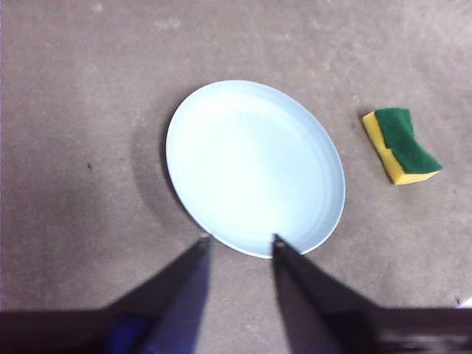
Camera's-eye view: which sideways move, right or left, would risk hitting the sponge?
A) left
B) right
B) right

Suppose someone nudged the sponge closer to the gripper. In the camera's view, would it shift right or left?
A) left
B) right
A) left

